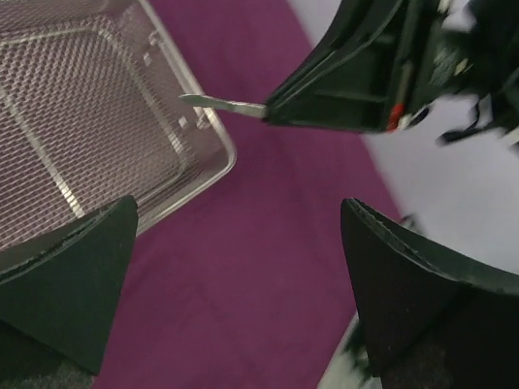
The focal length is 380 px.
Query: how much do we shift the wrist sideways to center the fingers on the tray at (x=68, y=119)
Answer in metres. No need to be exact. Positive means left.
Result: 0.19
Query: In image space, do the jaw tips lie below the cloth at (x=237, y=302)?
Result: no
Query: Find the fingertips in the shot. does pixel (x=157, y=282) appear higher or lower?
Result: lower
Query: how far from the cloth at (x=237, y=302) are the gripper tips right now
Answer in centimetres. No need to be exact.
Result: 35
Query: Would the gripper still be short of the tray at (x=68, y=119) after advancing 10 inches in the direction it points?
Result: no
